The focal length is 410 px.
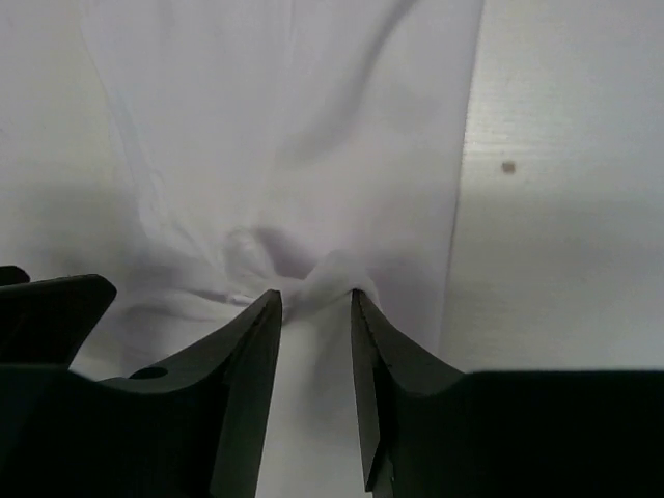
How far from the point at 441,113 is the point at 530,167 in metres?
0.049

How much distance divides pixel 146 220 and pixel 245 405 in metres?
0.196

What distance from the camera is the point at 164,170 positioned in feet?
0.789

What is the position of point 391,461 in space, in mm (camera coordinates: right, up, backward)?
(9, -32, -63)

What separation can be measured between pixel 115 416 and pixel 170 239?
0.222 meters

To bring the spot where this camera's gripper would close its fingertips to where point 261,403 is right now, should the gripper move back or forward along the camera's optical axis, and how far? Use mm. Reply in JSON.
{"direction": "back", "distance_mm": 38}

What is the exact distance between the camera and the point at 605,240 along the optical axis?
0.185 meters

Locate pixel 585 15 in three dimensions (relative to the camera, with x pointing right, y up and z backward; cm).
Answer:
(10.8, 10.3, -17.1)

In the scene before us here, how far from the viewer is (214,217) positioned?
0.779 feet

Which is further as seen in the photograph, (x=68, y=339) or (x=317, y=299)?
(x=317, y=299)

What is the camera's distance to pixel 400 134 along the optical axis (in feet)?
0.659

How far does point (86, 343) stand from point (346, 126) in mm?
233

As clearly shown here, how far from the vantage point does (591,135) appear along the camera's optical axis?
0.179 m

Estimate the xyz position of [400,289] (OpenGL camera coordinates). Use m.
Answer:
(0.036, -0.018, -0.215)

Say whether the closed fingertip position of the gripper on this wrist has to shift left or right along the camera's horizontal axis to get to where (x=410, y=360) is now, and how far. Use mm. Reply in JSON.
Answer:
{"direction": "right", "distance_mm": 23}

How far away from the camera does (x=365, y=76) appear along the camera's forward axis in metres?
0.200

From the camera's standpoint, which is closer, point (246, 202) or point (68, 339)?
point (68, 339)

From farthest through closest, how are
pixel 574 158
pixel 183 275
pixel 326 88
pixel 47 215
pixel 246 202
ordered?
1. pixel 47 215
2. pixel 183 275
3. pixel 246 202
4. pixel 326 88
5. pixel 574 158

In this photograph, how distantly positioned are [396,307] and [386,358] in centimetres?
13.5

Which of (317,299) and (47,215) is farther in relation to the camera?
(47,215)

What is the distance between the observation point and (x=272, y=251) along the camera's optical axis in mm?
229

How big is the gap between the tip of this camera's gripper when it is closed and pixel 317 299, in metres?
0.075

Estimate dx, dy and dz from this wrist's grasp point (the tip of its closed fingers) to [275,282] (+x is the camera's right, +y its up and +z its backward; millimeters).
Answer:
(-26, 1, -81)

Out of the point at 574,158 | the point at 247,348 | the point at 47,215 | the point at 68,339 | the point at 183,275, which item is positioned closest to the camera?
the point at 247,348

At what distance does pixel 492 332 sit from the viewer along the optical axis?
0.676 ft

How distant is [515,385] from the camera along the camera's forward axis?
3.3cm

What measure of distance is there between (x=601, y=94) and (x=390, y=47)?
0.096m
